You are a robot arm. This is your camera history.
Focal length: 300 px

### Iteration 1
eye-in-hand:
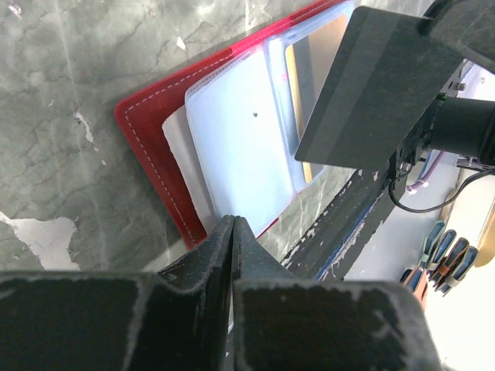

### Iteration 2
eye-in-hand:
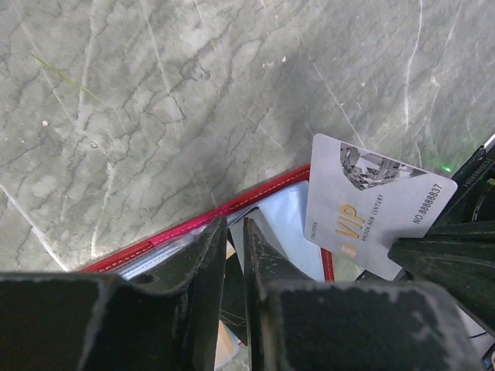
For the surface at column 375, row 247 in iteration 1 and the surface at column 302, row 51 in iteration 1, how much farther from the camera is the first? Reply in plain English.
It's 9.4 in farther away.
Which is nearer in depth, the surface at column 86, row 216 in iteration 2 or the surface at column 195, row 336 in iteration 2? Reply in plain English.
The surface at column 195, row 336 in iteration 2 is closer.
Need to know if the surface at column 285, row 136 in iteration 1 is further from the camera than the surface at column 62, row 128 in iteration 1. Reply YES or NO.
YES
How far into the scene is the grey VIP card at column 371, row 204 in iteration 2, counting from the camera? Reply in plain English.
Approximately 5.1 in.
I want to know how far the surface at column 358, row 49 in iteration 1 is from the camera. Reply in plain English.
Estimated at 4.9 in.
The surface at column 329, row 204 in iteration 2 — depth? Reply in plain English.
It's about 5.9 in away.
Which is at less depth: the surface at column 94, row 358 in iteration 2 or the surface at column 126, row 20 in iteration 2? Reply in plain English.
The surface at column 94, row 358 in iteration 2, it seems.
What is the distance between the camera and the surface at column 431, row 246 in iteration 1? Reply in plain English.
That's 25.2 in.
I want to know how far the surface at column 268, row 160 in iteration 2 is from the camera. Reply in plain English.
Somewhere near 6.5 in.
